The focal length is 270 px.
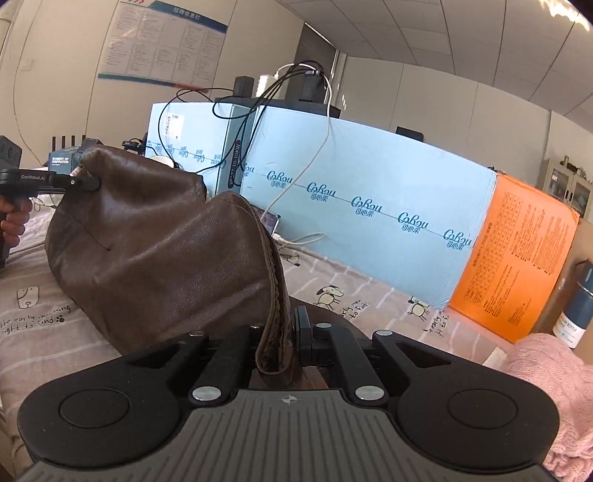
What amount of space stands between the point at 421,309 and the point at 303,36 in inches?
145.66

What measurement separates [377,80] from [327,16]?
4.666ft

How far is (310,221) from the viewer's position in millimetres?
505

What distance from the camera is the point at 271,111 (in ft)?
1.58

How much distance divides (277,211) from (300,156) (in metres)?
0.11

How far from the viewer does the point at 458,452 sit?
3.3cm

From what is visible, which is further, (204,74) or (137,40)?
(204,74)

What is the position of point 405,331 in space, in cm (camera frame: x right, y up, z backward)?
(15.6, -11.2, -33.1)

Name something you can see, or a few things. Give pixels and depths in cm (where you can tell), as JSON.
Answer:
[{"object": "blue bottle", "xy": [578, 308]}, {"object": "orange box", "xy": [519, 252], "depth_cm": 36.8}, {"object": "printed sheet", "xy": [352, 297], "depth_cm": 38.9}, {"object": "pink knit", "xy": [556, 389]}]

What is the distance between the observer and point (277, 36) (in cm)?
252.0

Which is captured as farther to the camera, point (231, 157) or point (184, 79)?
point (184, 79)

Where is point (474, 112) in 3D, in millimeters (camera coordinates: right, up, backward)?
(2536, 1818, -2802)

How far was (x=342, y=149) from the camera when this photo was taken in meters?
0.45

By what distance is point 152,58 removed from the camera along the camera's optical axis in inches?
65.28

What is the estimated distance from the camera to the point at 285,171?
0.50 m

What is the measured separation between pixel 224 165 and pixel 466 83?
3985 mm

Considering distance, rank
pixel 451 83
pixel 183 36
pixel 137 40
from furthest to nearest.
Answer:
pixel 451 83 > pixel 183 36 > pixel 137 40

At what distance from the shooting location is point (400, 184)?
0.42 m
